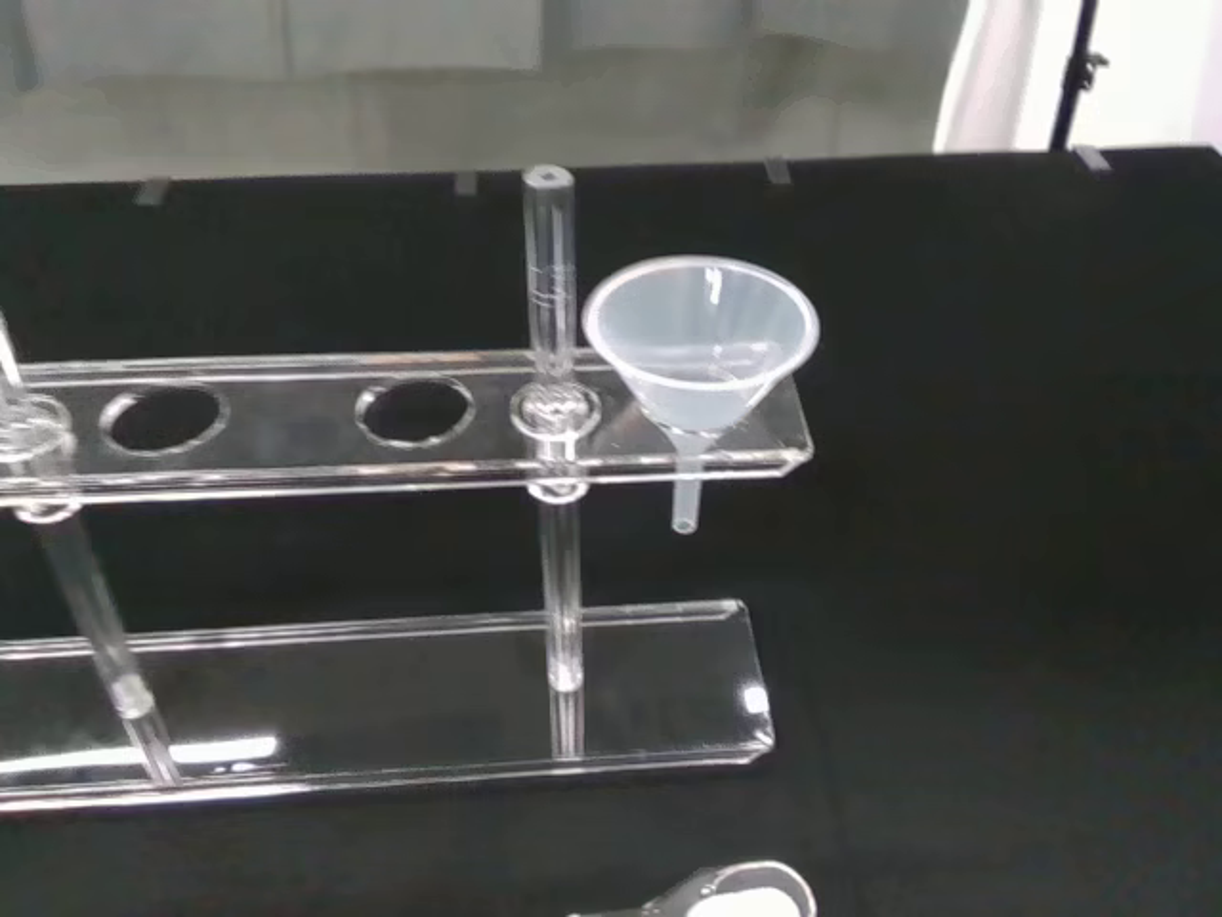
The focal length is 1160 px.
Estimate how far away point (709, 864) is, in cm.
52.0
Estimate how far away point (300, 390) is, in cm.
47.4
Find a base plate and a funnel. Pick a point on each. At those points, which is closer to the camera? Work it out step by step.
Base plate: at (350, 705), depth ≈ 58.1 cm
Funnel: at (701, 333), depth ≈ 48.3 cm
Comparison: 48.3 < 58.1
Closer: funnel
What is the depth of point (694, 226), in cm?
94.1
